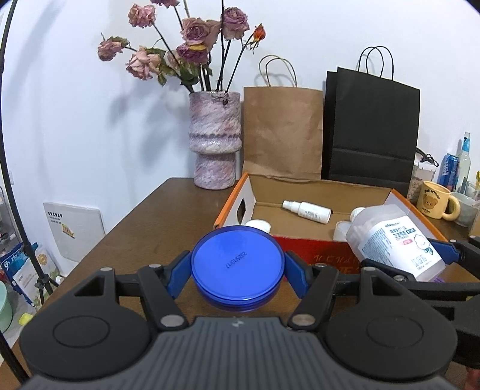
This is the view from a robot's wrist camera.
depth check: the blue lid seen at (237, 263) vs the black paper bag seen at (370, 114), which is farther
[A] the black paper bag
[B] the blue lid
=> A
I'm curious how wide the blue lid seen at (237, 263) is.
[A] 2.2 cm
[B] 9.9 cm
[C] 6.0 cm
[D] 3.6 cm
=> C
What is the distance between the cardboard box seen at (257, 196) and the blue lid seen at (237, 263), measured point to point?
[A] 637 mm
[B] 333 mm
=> B
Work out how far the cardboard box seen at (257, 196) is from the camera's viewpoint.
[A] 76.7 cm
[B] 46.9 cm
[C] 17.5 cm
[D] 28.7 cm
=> B
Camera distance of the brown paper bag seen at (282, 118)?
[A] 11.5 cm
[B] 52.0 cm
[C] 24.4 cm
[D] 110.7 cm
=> B
